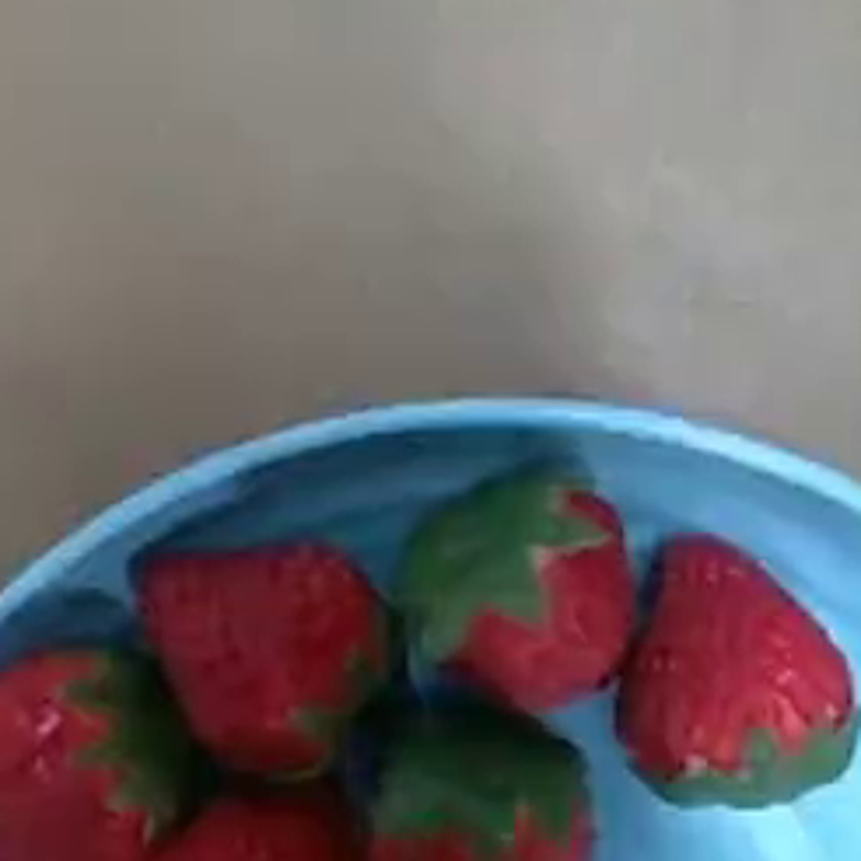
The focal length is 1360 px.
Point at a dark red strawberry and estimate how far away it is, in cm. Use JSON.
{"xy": [740, 715], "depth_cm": 16.8}
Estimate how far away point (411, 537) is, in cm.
18.2
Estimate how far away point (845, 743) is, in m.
0.17
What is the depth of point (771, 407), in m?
0.19
